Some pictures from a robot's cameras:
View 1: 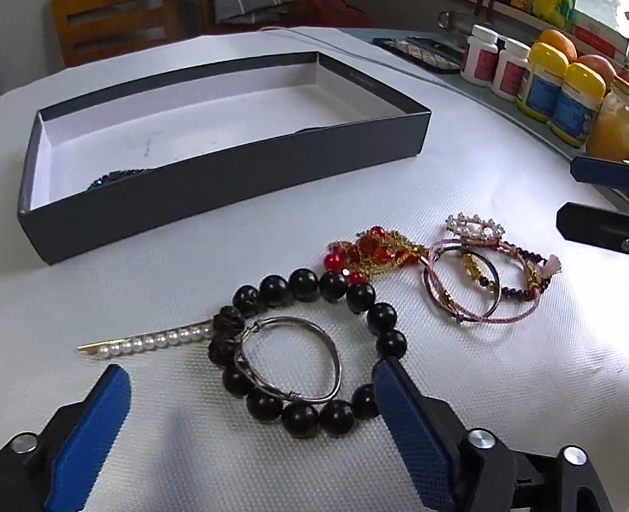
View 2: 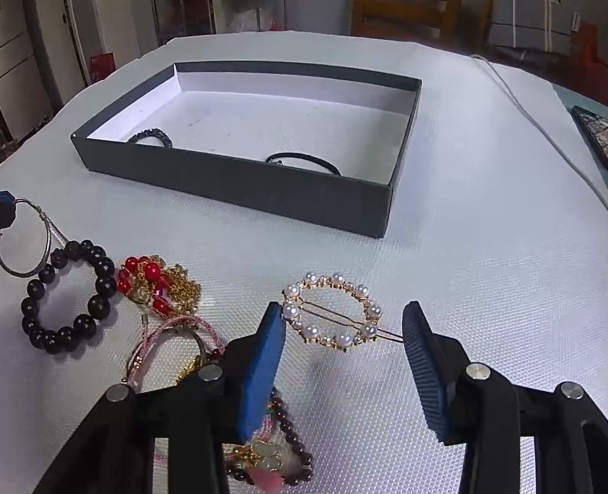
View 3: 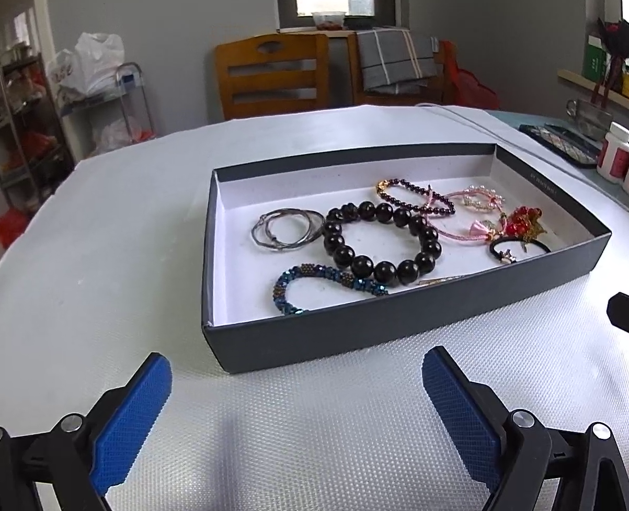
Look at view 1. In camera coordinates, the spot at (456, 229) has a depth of 8.9 inches.
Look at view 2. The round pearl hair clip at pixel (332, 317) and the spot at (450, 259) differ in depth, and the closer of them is the round pearl hair clip at pixel (332, 317).
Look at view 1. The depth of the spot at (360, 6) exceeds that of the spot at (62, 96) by 29.2 inches.
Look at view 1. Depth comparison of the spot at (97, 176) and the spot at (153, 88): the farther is the spot at (153, 88).
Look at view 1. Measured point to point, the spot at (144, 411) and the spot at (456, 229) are 8.1 inches apart.
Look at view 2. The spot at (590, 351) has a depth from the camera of 4.9 inches.
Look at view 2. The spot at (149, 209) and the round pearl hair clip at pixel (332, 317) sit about 6.3 inches from each other.
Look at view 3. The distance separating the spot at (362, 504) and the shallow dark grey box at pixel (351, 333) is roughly 3.2 inches.
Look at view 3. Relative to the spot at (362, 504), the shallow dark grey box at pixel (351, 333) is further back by 1.9 inches.
